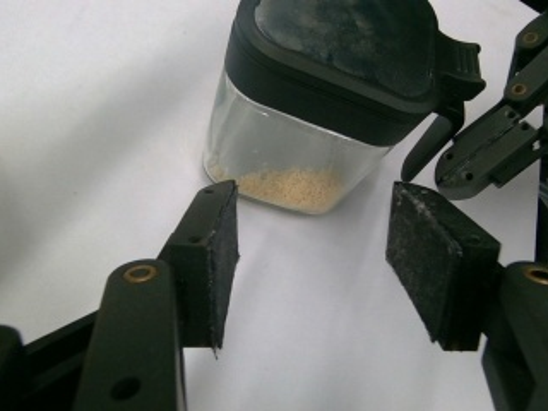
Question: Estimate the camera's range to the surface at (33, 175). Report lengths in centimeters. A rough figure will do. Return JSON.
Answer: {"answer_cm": 16}

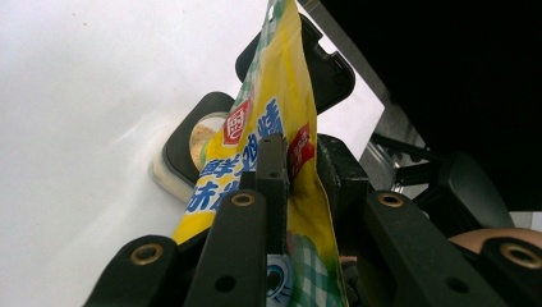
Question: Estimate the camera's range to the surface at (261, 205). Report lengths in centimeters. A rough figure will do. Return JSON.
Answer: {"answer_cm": 7}

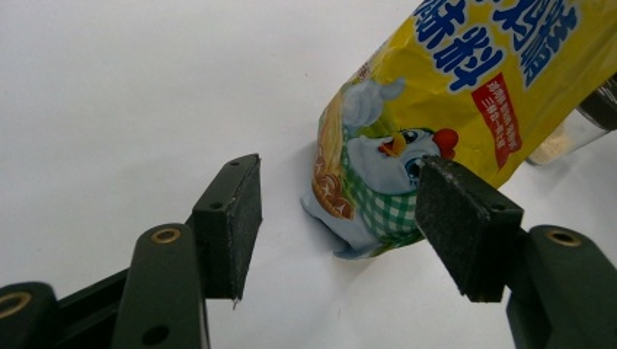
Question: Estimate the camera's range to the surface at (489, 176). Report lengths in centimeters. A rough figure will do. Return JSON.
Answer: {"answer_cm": 11}

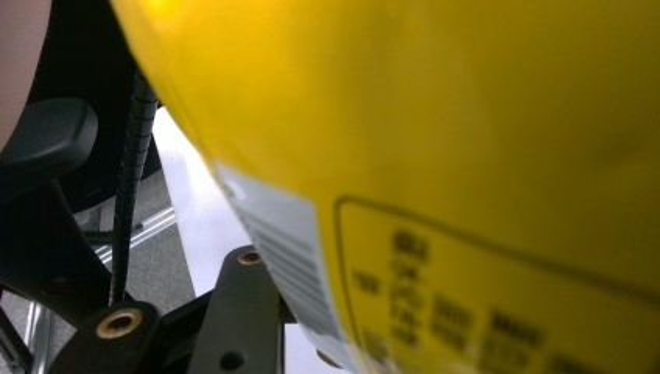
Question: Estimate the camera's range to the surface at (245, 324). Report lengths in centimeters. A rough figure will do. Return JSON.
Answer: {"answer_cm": 7}

